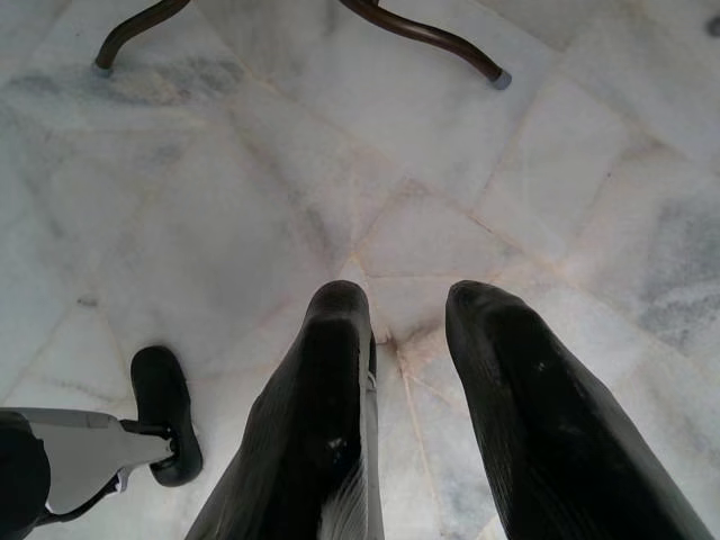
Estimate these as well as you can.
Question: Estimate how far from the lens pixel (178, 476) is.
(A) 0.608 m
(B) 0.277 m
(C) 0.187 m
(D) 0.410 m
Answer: A

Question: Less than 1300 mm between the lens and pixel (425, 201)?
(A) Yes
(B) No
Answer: A

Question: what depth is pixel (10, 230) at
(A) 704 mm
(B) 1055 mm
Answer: A

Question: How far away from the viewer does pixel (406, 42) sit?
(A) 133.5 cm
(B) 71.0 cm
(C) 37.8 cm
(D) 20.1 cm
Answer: B

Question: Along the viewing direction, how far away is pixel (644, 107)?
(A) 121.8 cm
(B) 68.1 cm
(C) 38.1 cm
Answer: B

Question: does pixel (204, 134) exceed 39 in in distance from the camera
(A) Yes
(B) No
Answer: B

